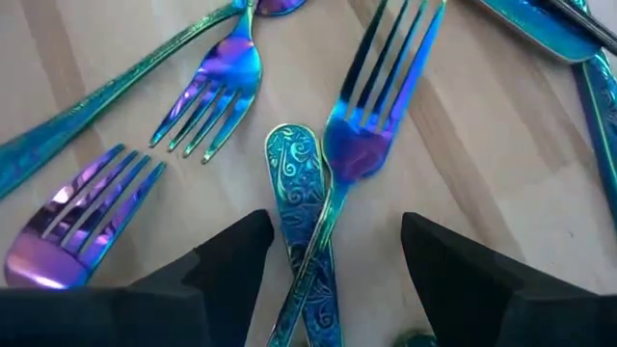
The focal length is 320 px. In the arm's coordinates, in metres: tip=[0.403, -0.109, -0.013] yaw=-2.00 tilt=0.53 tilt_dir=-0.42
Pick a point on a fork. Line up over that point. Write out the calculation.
Fork: at (362, 145)
Where the gripper would land: (336, 225)
Offset right in the image ≈ 0.008 m
Offset up in the image ≈ 0.027 m
Image right, in the arm's axes = (cos(yaw), sin(yaw)) = (cos(-2.00), sin(-2.00)) = (-0.416, -0.909)
Image up, in the arm's axes = (-sin(yaw), cos(yaw)) = (0.909, -0.416)
Move = offset right * image right + offset up * image up = 0.008 * (-0.416, -0.909) + 0.027 * (0.909, -0.416) = (0.021, -0.019) m
Target = tip + move = (0.403, -0.109) + (0.021, -0.019) = (0.424, -0.128) m
Length of the move = sqrt(0.021^2 + (-0.019)^2) = 0.028 m
Already lined up (within 0.02 m)? 0.028 >= 0.02, so no
